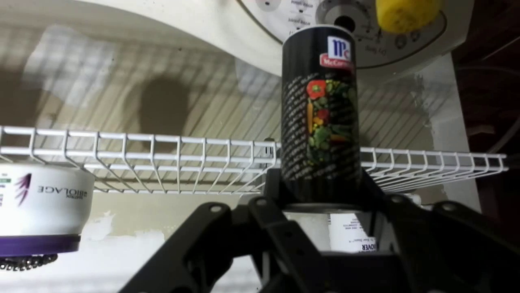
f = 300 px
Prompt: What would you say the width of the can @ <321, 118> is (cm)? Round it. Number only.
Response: 4

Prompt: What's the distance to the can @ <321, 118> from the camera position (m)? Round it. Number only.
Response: 0.14

